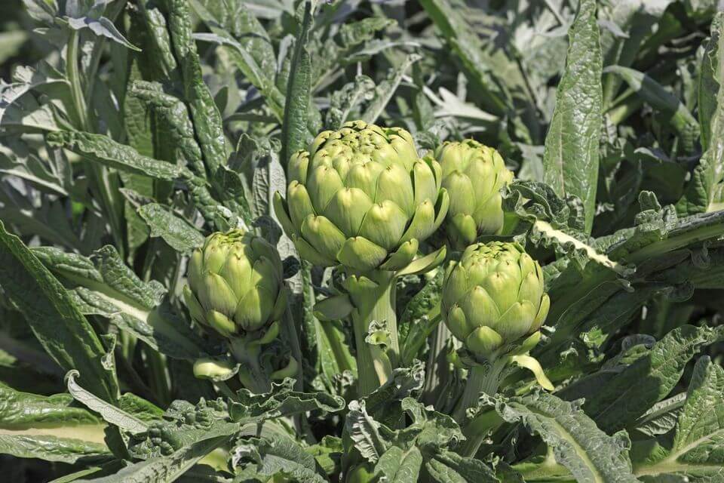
What's the as-the-crow-flies distance from the green artichoke at pixel column 362, row 199 to the artichoke stem at pixel column 361, row 320? Report lengths in centimetres. Format: JSON Answer: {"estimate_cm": 11.9}
Hey, how wide's the green artichoke at pixel column 362, row 199? Report lengths in centimetres. Format: JSON Answer: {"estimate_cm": 10.7}
For a two-finger grasp, how wide is the artichoke stem at pixel column 361, row 320? Report lengths in centimetres. Format: JSON Answer: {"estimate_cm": 2.8}
Estimate the camera's range to the green artichoke at pixel column 362, row 199. Report lengths in centimetres. Format: JSON Answer: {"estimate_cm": 80.0}
